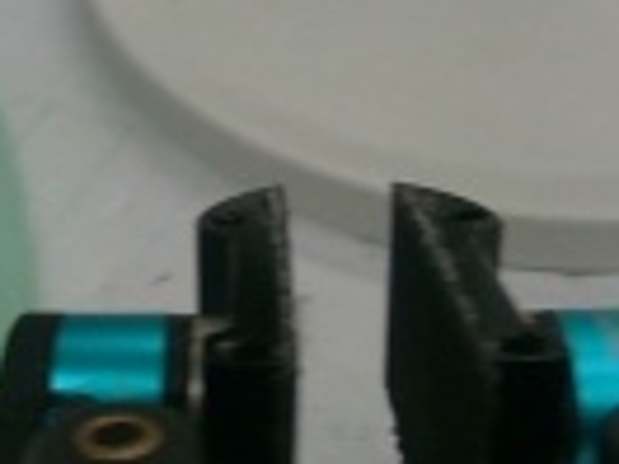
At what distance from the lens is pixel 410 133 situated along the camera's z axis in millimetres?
187

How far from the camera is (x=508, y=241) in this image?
0.572 ft

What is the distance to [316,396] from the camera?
161 mm

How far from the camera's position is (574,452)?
78 mm

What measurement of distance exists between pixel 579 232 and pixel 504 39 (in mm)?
51

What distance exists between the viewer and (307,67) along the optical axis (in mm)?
200

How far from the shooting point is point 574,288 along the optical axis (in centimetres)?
17.6

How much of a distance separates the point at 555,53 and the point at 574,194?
39 millimetres

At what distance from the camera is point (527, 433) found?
0.077 metres

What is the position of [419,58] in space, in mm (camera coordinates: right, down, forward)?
(21, -34, 201)

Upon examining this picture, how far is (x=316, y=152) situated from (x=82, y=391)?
0.353 feet

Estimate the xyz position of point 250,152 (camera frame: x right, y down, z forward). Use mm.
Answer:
(-11, -14, 185)

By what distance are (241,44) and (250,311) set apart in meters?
0.131

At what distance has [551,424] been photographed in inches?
3.03

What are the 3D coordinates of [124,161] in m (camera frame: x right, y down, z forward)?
(-0.036, -0.014, 0.198)

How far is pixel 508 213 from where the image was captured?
172 millimetres
